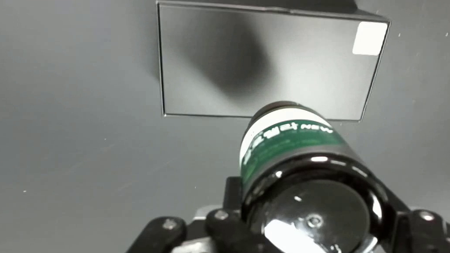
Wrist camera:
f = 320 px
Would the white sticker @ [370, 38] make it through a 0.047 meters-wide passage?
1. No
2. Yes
2
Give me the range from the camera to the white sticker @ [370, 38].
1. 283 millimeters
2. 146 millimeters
1
